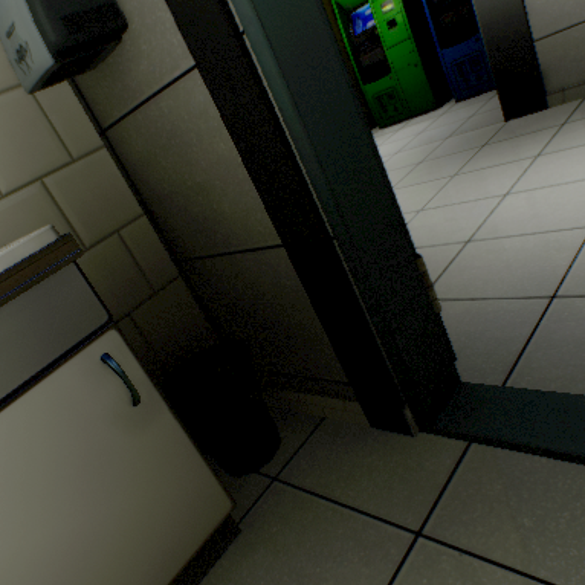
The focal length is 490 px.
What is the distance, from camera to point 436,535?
114 centimetres

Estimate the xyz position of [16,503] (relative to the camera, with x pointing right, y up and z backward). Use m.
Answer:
(-0.57, -0.43, -0.93)

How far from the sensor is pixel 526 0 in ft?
11.5

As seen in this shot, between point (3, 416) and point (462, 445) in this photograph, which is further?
point (462, 445)

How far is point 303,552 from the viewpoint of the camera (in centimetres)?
123

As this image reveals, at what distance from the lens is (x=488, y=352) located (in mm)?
1640

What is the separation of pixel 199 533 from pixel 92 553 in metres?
0.29

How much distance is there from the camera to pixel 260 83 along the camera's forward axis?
1.08 meters

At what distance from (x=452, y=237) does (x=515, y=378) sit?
1.18m

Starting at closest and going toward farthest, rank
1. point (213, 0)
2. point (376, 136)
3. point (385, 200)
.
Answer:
point (213, 0) < point (385, 200) < point (376, 136)

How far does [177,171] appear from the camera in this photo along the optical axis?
56.6 inches

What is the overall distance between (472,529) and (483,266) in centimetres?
127

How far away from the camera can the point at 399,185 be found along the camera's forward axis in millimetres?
3731

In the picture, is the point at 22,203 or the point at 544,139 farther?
the point at 544,139

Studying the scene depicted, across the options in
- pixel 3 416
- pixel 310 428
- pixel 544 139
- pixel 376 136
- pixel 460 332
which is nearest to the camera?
pixel 3 416

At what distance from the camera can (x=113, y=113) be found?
1464 mm

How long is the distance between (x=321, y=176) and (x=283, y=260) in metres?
0.31

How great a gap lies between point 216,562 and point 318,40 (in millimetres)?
1349

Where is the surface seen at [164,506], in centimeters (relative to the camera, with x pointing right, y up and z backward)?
(-32, -53, -117)

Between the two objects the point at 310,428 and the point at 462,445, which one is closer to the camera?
the point at 462,445

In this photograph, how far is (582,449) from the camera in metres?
1.16

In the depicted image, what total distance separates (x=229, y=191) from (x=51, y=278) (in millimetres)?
549

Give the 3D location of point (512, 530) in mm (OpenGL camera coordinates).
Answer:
(467, -513, -1079)
